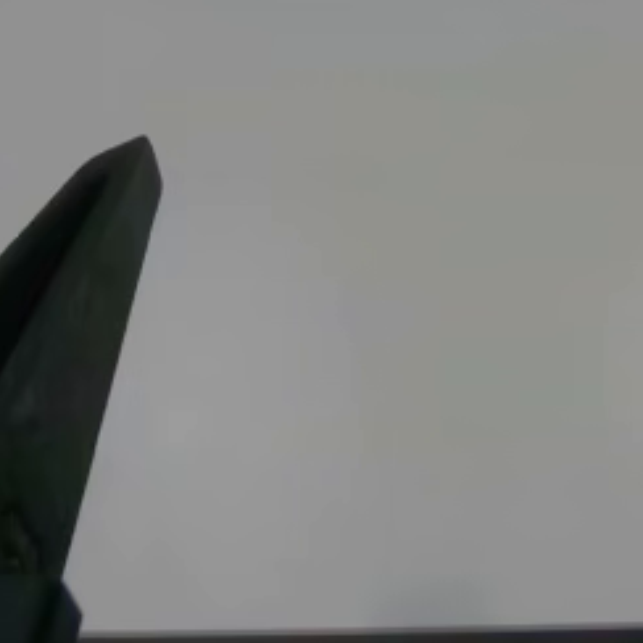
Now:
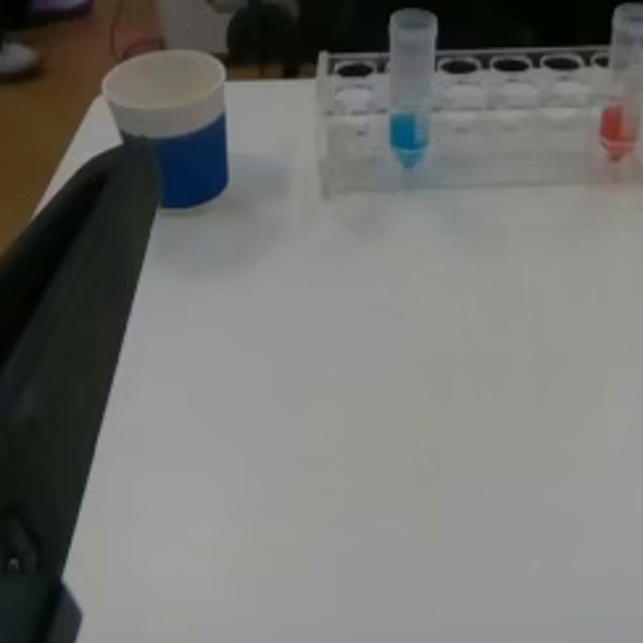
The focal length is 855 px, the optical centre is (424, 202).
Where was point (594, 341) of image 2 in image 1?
out of view
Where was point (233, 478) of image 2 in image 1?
[235, 149]
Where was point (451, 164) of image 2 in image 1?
out of view
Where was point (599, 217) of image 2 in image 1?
out of view
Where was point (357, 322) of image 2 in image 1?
[385, 15]
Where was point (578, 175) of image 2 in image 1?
out of view
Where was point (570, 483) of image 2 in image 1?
[635, 165]
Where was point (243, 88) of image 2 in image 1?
out of view
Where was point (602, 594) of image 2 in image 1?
out of view
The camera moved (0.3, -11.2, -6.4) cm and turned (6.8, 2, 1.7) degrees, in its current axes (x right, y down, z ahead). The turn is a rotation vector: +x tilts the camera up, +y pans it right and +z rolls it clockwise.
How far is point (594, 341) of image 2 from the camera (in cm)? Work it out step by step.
In image 1: out of view, so can't triangulate
Depth by eye ≈ 48.7 cm
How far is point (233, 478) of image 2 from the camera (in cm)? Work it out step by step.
In image 1: (235, 149)
Lens distortion: small
With the camera's turn undone = (235, 149) rotated by (-6.8, -2, -1.7) degrees = (203, 257)
Disparity in y = 257 - 478 = -221 px
Pixels from centre = 257 - 202 = 55 px
Depth = (focal length × move down - pixels from centre × move ahead) / disparity = (855 × (-11.2) - 55 × (-6.4)) / (-221) = (-9576 - (-352)) / (-221) = -9224 / (-221) = 41.7 cm
